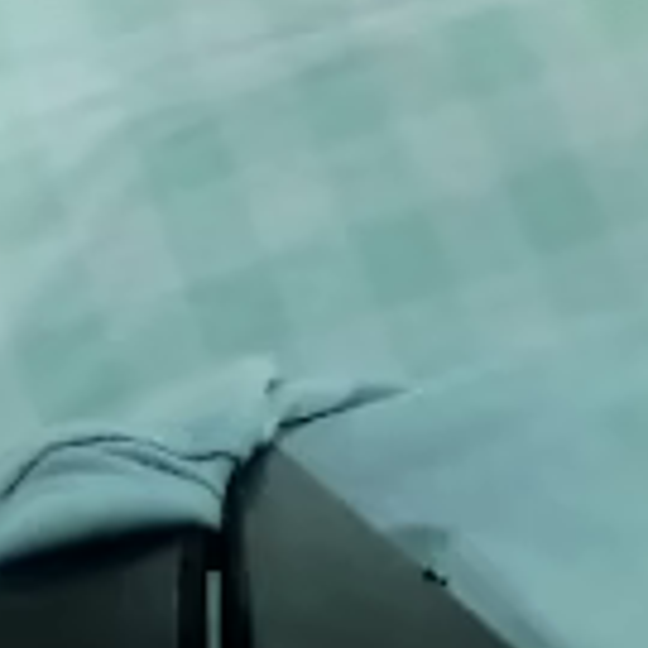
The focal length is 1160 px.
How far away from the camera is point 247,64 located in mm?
531

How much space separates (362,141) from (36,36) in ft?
0.52

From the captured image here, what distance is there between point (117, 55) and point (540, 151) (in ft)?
0.67

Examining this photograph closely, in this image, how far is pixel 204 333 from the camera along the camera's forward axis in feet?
1.66

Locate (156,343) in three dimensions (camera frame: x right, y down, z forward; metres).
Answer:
(-0.073, 0.008, 0.501)

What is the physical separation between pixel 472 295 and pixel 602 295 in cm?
6.2

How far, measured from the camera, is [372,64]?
54.4 centimetres

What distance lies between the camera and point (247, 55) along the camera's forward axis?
1.746 feet

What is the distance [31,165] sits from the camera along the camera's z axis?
1.649ft

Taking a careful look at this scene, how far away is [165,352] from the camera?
50.1 centimetres

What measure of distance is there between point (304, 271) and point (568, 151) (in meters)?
0.14

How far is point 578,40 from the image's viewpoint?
1.864ft

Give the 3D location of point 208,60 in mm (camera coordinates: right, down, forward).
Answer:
(-53, -122, 528)

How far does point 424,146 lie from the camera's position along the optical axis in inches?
21.36

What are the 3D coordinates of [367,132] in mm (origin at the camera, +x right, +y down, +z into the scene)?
(20, -90, 538)

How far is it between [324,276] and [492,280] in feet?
0.26

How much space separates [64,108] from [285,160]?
103 millimetres

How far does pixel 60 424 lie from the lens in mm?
486
